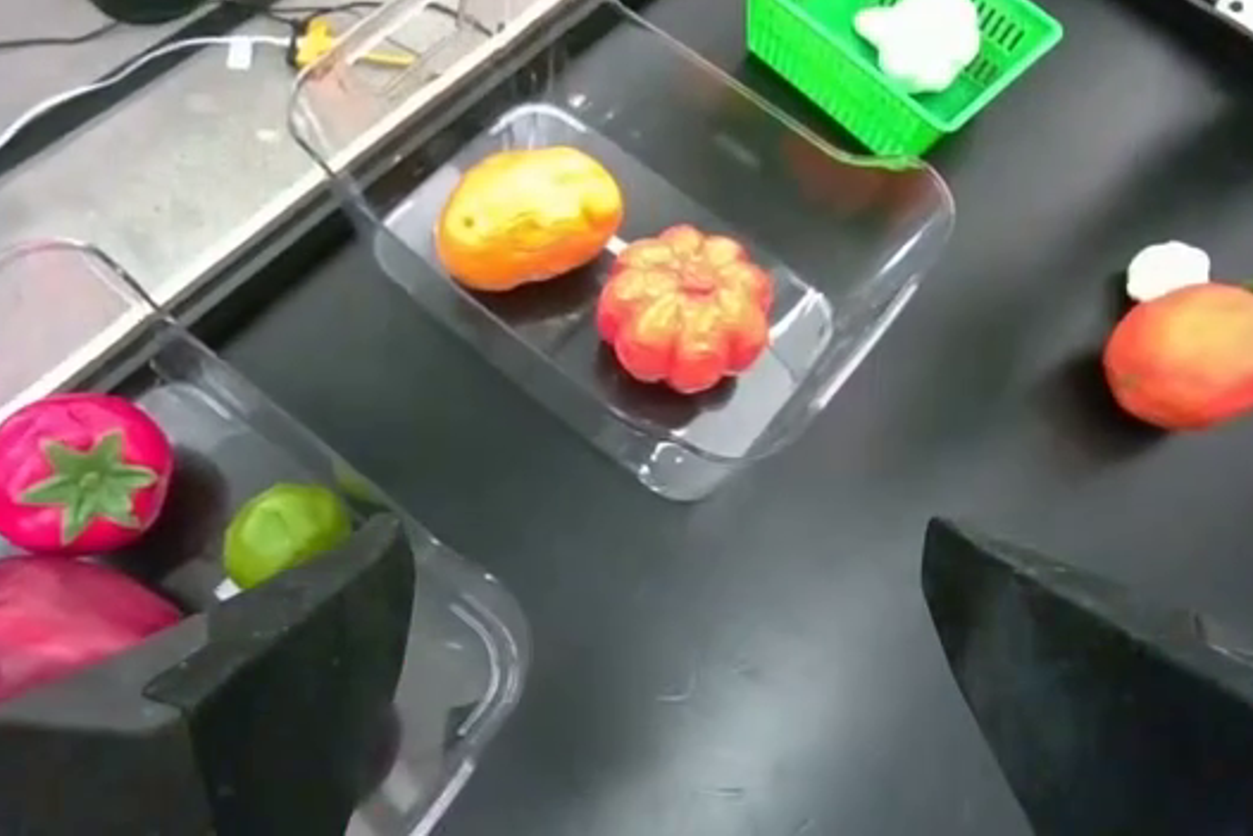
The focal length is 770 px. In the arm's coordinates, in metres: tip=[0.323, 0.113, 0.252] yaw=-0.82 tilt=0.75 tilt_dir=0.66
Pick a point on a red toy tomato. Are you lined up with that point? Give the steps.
Red toy tomato: at (77, 458)
Going straight down, the gripper lands at: (584, 680)
Offset right in the picture ≈ -0.204 m
Offset up in the picture ≈ 0.076 m
Picture right, in the arm's axes = (cos(yaw), sin(yaw)) = (cos(-0.82), sin(-0.82)) = (0.682, -0.731)
Picture up, in the arm's axes = (-sin(yaw), cos(yaw)) = (0.731, 0.682)
Move = offset right · picture right + offset up · picture up = -0.204 · (0.682, -0.731) + 0.076 · (0.731, 0.682) = (-0.084, 0.201) m
Target = tip + move = (0.323, 0.113) + (-0.084, 0.201) = (0.239, 0.314) m
Length of the move = √((-0.084)² + 0.201²) = 0.218 m
Lined up (within 0.02 m)? 0.218 ≥ 0.02, so no
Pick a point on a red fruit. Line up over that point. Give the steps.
Red fruit: at (1204, 351)
Going straight down, the gripper lands at: (584, 680)
Offset right in the picture ≈ 0.287 m
Offset up in the picture ≈ 0.142 m
Picture right, in the arm's axes = (cos(yaw), sin(yaw)) = (cos(-0.82), sin(-0.82)) = (0.682, -0.731)
Picture up, in the arm's axes = (-sin(yaw), cos(yaw)) = (0.731, 0.682)
Move = offset right · picture right + offset up · picture up = 0.287 · (0.682, -0.731) + 0.142 · (0.731, 0.682) = (0.300, -0.113) m
Target = tip + move = (0.323, 0.113) + (0.300, -0.113) = (0.623, 0.000) m
Length of the move = √(0.300² + (-0.113)²) = 0.321 m
Lined up before the move (within 0.02 m)? 0.321 ≥ 0.02, so no
